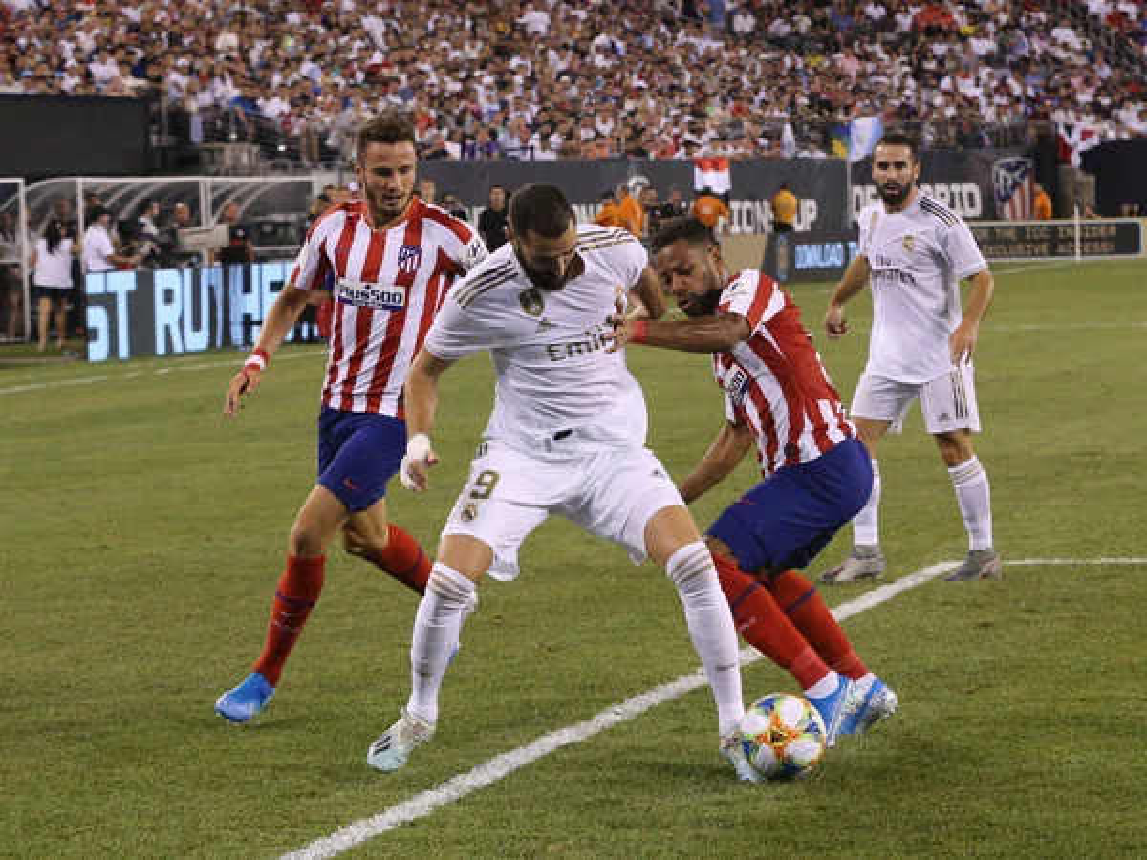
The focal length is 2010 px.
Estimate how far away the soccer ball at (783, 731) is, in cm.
639.1
